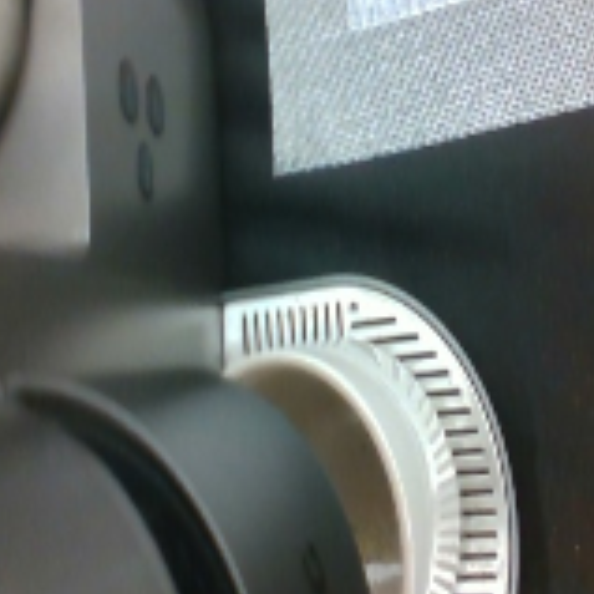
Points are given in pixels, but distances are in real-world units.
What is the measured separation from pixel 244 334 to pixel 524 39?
0.154 metres

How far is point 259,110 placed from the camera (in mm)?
445

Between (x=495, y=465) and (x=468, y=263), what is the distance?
2.53 inches

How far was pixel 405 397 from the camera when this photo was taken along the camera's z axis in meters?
0.378

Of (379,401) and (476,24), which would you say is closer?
(379,401)

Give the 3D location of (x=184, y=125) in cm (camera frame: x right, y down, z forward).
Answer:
(-4.9, -5.0, 40.2)

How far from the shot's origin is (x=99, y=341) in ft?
1.046

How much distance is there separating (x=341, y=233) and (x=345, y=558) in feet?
0.760

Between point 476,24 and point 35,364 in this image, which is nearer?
point 35,364

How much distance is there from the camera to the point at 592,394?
395mm

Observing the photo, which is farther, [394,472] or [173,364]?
[173,364]

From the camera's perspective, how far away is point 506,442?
1.331 feet

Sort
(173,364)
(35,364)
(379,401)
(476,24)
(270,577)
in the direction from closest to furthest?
(270,577) → (35,364) → (379,401) → (173,364) → (476,24)

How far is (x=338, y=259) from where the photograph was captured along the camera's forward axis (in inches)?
16.96

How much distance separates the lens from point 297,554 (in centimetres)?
18.6

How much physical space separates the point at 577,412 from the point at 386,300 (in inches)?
3.46

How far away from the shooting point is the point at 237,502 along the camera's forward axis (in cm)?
17.3

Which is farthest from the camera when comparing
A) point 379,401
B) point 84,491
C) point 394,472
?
point 379,401

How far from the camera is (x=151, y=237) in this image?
36.3cm

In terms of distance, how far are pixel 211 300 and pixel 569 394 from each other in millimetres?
161

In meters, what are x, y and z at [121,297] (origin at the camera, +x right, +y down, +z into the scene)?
(-0.064, 0.000, 0.336)

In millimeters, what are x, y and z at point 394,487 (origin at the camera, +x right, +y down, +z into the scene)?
(32, 42, 305)

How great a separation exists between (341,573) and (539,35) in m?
0.256
